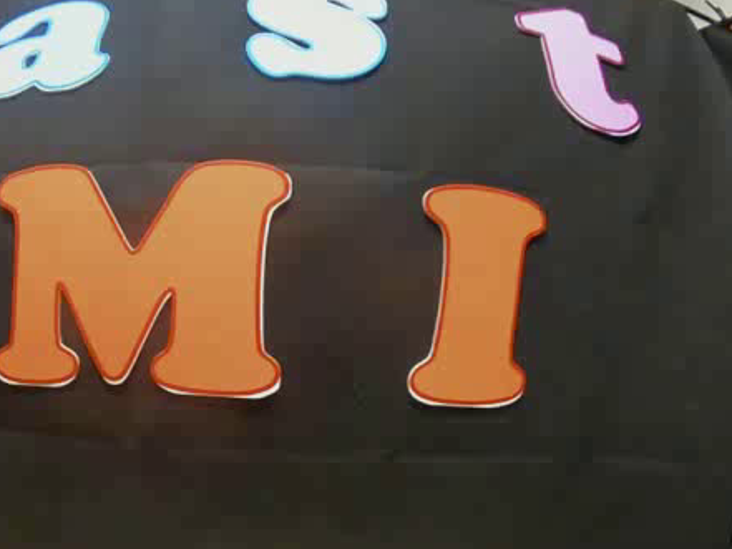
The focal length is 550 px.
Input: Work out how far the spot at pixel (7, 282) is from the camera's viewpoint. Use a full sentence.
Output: From the viewpoint of this photo, the spot at pixel (7, 282) is 0.535 m away.
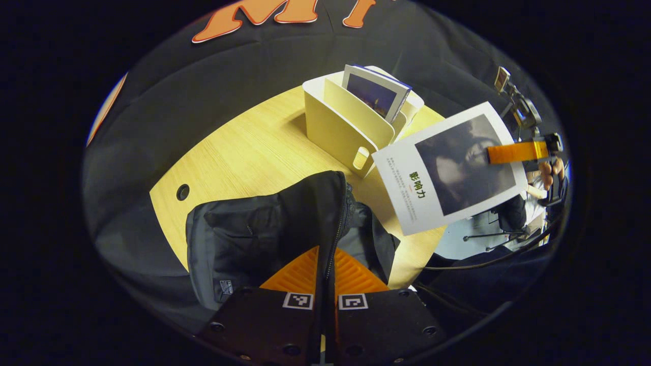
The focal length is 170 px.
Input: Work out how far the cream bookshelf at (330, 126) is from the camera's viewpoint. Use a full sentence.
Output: From the viewpoint of this photo, the cream bookshelf at (330, 126) is 0.333 m away.
